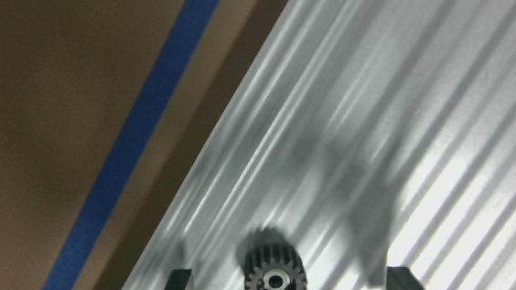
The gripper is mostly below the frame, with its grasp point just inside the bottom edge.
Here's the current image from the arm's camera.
- camera depth of the bearing gear: 6 inches
